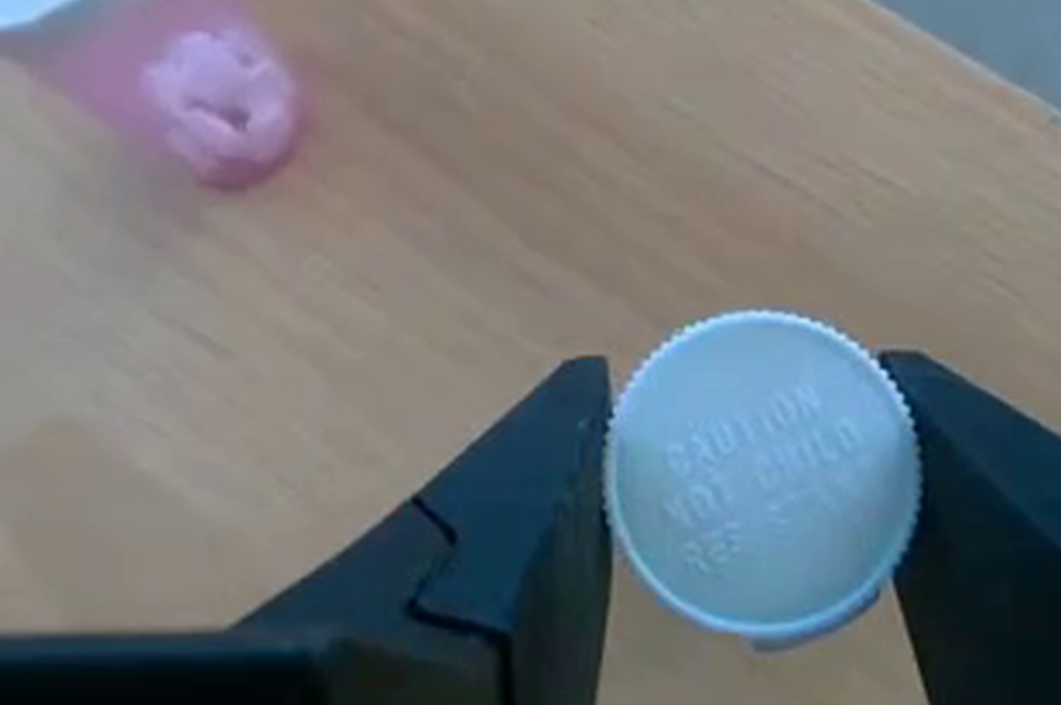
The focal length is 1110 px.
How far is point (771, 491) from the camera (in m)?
0.091
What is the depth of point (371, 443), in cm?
15.5
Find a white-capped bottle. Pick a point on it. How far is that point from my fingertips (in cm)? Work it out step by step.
Where the fingertips would meet: pixel (761, 400), depth ≈ 10.9 cm
White-capped bottle: pixel (758, 473), depth ≈ 9.2 cm
Ahead = object depth − fingertip depth = 9.2 − 10.9 = -1.7 cm
Right of the fingertips ≈ -0.2 cm
Down from the fingertips ≈ 0.3 cm
Distance = √(ahead² + right² + down²) = √((-1.7)² + (-0.2)² + 0.3²) = 1.7 cm
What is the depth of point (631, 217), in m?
0.164
